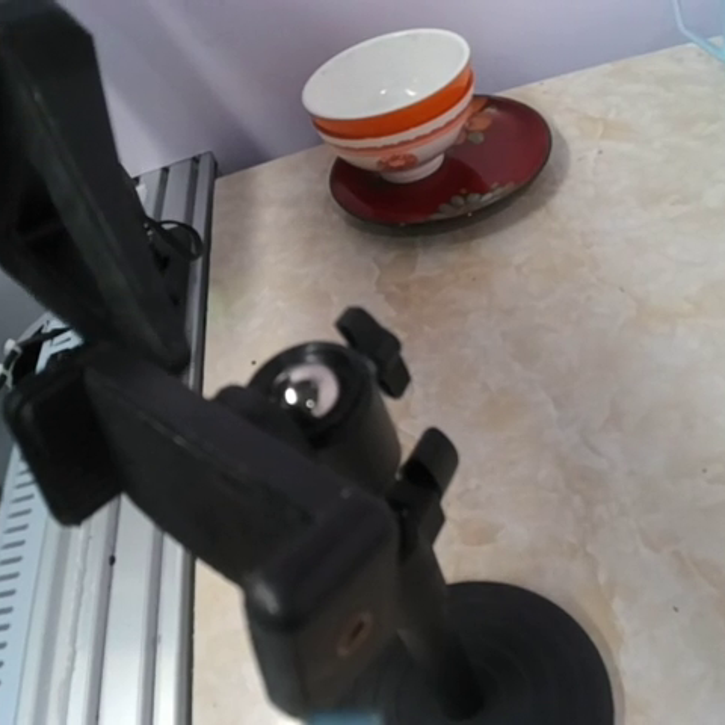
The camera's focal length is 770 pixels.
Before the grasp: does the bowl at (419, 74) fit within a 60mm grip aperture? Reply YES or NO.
NO

